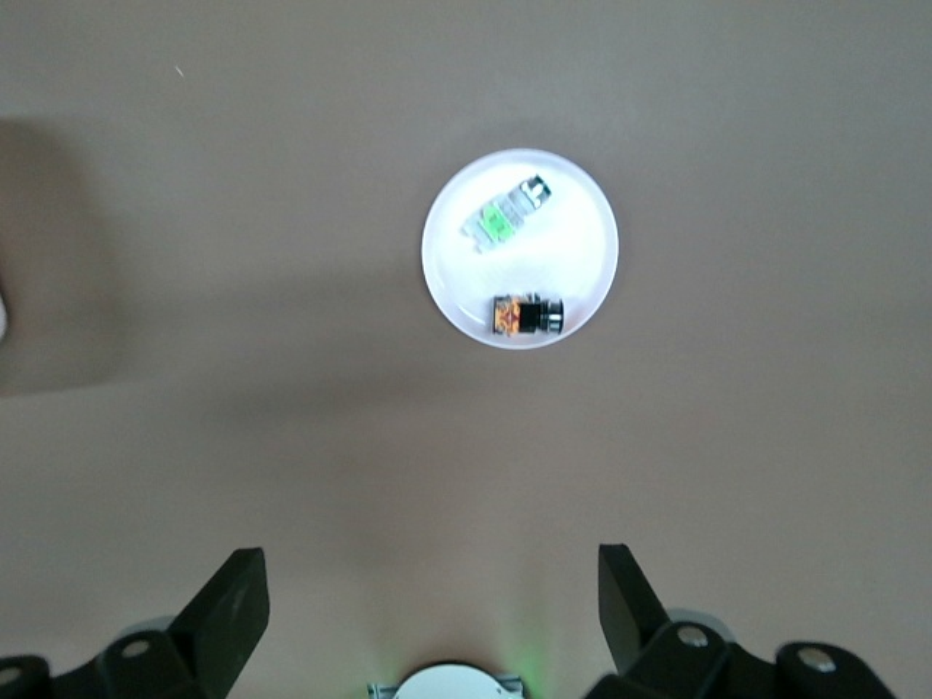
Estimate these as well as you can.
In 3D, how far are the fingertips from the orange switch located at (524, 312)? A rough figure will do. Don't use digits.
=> Three hundred eighty-six millimetres
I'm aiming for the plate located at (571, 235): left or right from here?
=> Right
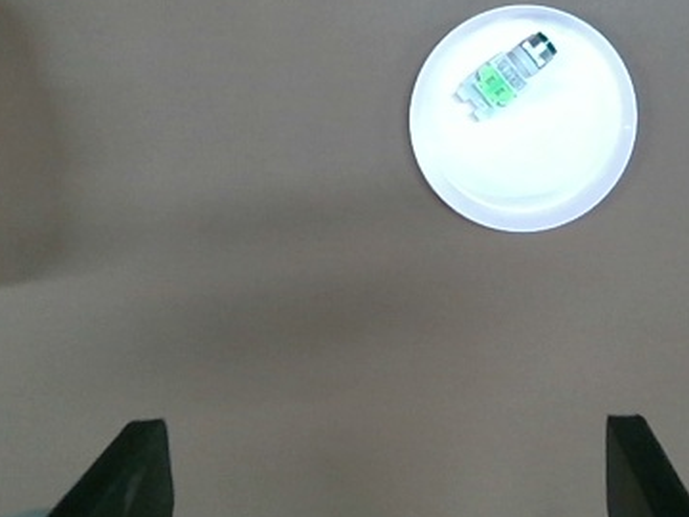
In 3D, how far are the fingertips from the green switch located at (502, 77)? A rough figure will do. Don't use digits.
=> Four hundred forty-five millimetres
